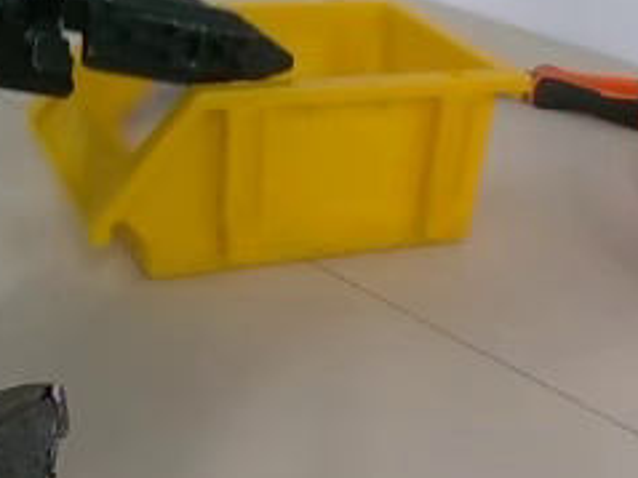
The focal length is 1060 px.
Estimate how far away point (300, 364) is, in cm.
38.4
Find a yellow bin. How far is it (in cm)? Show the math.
Location: (348, 153)
Edges: (51, 161), (493, 103)
Size in the image = √((493 - 51)² + (161 - 103)²) = 446 px
Physical size ≈ 18.6 cm
Depth = focal length × physical size / size in the image = 1060 × 18.6 / 446 = 44.2 cm
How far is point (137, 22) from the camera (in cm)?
35.4
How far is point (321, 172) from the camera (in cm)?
42.1
